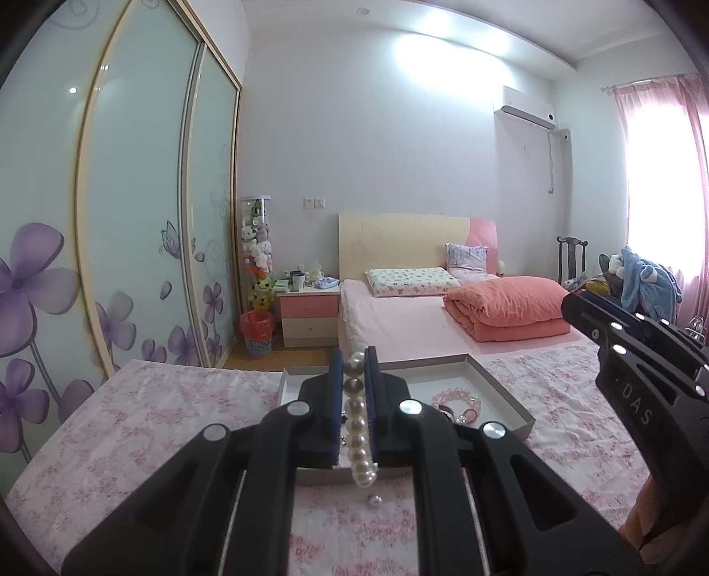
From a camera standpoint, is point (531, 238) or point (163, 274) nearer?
point (163, 274)

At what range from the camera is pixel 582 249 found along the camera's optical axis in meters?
2.031

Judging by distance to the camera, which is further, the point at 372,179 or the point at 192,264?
the point at 372,179

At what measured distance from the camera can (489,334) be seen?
119.5 cm

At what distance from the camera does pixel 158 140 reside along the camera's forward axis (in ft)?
2.977

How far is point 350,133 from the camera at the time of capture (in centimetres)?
204.4

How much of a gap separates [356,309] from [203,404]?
1.326m

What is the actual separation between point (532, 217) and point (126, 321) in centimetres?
335.9

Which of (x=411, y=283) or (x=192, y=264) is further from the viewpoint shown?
(x=411, y=283)

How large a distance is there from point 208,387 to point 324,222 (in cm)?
195.5

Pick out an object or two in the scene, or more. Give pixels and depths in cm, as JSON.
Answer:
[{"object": "pearls", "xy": [358, 421], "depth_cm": 11.0}, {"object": "tray", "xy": [485, 393], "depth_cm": 38.0}]

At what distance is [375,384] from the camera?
0.093 metres

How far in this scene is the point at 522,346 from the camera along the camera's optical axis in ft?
3.699

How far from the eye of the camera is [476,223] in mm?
2272

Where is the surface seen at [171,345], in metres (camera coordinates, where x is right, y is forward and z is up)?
(-0.934, 1.144, -0.291)

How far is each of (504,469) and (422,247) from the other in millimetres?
2307

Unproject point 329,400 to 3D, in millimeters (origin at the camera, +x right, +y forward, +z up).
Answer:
(-8, 86, -37)

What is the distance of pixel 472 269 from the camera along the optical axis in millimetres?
2179
